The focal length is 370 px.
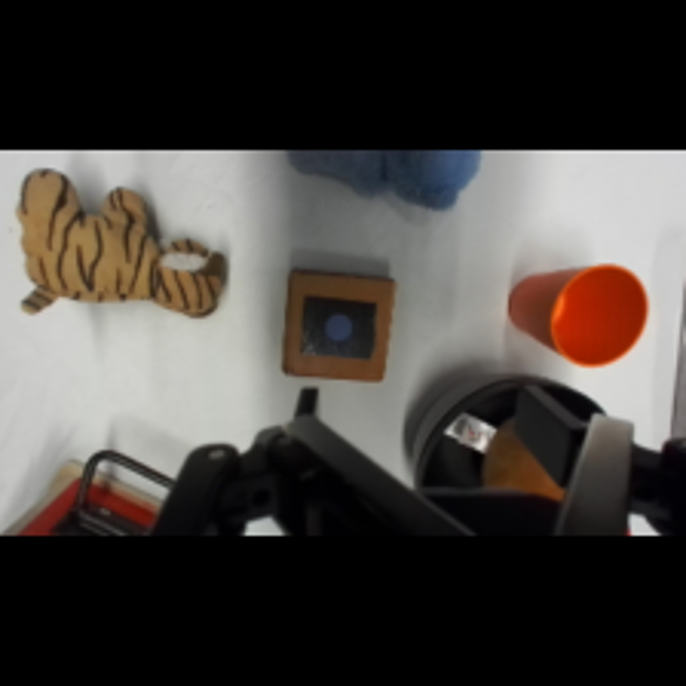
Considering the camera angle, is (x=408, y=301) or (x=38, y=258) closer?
(x=38, y=258)

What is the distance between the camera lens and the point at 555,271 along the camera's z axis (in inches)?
13.25

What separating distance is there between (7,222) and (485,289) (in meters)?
0.416

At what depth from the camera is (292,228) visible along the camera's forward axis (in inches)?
12.84

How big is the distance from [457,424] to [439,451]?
38mm

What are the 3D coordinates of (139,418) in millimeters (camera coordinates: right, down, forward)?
(-192, 66, 347)

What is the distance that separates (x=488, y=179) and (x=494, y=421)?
0.737ft

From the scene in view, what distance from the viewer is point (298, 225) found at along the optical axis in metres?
0.326

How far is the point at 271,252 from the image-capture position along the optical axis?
329 millimetres

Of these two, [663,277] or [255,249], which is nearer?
[255,249]

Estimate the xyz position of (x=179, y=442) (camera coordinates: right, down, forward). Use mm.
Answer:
(-159, 92, 357)

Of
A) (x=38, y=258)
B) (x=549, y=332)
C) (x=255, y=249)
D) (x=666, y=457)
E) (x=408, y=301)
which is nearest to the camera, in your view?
(x=666, y=457)

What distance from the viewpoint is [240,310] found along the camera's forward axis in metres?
0.336

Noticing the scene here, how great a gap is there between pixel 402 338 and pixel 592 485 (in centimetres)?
28.0

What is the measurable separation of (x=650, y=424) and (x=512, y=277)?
240 millimetres

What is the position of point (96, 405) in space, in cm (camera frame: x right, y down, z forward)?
(-22.8, 5.4, 34.1)

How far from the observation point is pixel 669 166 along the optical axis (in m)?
0.353

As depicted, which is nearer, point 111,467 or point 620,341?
point 620,341

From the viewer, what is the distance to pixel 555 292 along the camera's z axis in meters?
0.289

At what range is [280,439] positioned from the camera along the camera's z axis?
0.353ft

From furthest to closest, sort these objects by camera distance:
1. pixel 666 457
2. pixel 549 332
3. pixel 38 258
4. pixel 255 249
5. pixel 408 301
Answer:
pixel 408 301 → pixel 255 249 → pixel 549 332 → pixel 38 258 → pixel 666 457

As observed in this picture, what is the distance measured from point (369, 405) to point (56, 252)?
10.89 inches

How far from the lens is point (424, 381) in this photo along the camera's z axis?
371 mm
